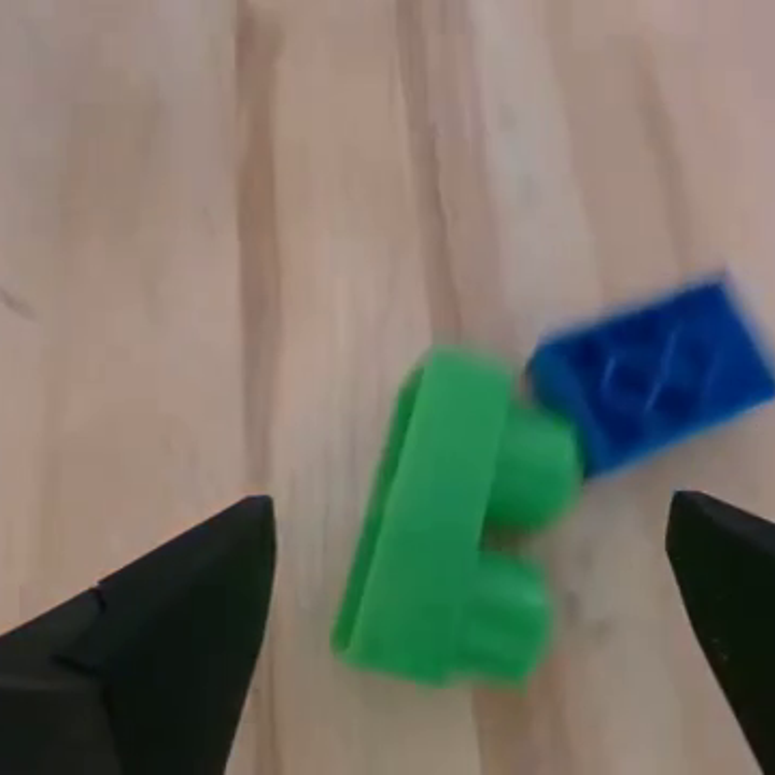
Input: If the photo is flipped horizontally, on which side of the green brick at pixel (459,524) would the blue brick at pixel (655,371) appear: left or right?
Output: left
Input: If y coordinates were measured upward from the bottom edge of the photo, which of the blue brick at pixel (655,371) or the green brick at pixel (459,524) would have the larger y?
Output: the blue brick
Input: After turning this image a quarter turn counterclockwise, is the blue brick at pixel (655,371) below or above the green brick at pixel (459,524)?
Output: above
